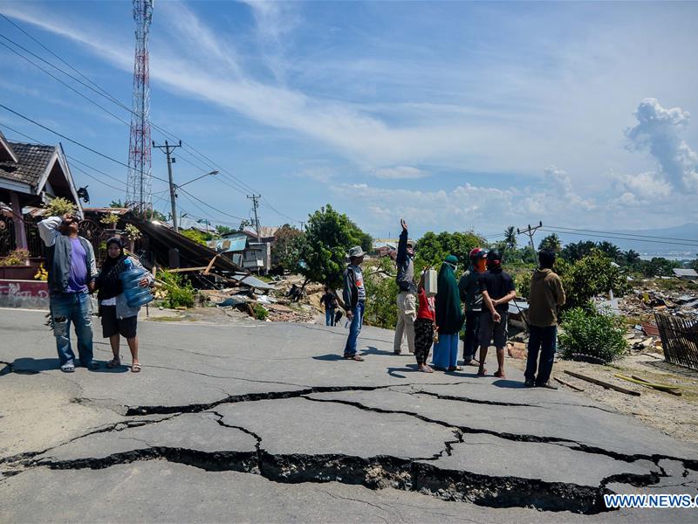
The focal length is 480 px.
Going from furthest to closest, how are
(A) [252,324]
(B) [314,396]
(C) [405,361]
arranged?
(A) [252,324], (C) [405,361], (B) [314,396]

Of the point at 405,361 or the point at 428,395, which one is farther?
the point at 405,361

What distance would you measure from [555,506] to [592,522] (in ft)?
0.82

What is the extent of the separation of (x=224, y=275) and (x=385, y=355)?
1798cm

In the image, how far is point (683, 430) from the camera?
5.45 meters

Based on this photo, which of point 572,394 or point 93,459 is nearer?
point 93,459

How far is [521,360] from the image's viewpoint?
10403 millimetres

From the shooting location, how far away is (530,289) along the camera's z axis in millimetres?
6244

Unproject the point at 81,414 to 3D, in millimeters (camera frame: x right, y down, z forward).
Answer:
(-2455, 1398, 4385)

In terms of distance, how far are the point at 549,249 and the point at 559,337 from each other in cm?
714

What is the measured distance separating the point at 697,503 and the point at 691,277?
81.2m

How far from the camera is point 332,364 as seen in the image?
6.86 metres

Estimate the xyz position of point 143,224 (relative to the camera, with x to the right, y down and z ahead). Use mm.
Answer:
(-9737, -1754, 22634)

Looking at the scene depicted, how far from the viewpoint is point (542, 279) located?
6.09 m

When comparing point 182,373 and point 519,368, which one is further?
point 519,368

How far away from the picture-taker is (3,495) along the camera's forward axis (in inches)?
125

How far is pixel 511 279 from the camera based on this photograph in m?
6.98

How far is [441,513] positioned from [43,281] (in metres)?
11.7

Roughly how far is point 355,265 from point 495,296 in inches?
79.3

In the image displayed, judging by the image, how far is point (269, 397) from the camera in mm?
5149

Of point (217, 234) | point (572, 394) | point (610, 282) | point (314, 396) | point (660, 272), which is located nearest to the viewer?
point (314, 396)

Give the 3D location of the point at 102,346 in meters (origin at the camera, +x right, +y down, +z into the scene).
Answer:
(-3.75, 1.28, 7.28)

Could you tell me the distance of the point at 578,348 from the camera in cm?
1195
